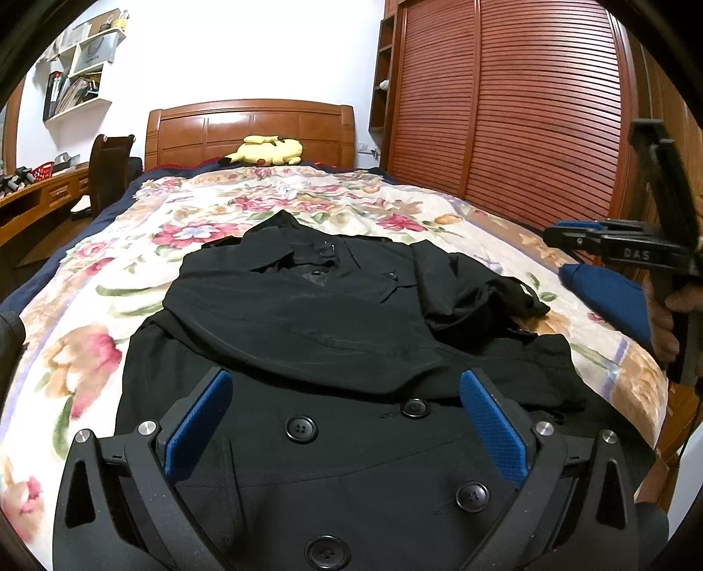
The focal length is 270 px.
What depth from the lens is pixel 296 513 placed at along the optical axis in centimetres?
11.5

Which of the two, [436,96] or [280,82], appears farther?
[280,82]

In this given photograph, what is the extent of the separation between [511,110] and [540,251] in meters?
0.571

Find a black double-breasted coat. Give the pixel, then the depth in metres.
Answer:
(334,334), 0.253 metres

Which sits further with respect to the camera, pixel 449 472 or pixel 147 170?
pixel 147 170

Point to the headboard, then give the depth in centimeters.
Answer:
(250, 127), 125.3 centimeters

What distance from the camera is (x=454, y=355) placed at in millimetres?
227

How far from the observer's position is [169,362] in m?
0.193

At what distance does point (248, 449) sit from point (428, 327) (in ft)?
0.663

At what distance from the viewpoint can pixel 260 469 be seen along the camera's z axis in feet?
0.449

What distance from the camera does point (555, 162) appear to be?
1.871 feet

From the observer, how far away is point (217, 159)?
1.152 metres

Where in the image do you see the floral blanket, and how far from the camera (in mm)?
[132, 245], 409 mm

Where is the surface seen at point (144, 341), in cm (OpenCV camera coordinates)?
(-18.5, 4.3, 19.7)

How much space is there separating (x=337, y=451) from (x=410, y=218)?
62.8 centimetres

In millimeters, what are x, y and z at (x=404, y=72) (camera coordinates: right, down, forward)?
(325, -1236, 1098)

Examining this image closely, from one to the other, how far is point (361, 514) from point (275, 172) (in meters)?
1.302

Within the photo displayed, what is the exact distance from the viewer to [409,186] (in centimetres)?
92.4

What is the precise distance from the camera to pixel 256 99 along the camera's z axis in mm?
1206

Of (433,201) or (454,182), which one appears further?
(454,182)
